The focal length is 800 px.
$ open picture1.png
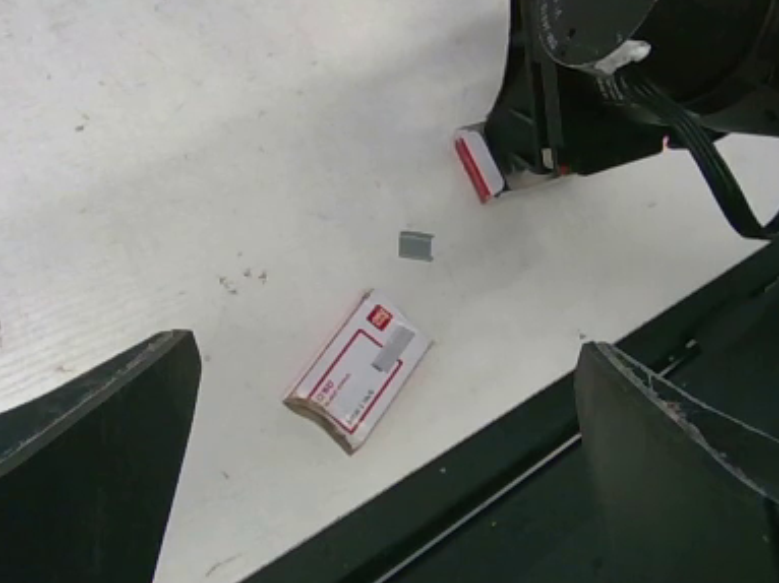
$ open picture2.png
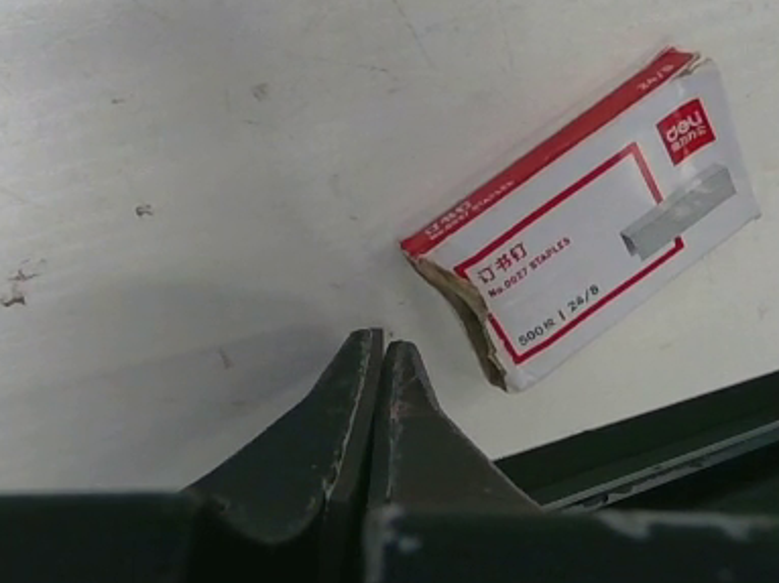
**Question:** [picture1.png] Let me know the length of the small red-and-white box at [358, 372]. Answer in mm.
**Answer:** 63 millimeters

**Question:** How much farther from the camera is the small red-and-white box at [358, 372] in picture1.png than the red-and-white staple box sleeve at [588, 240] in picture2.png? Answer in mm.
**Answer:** 212 millimeters

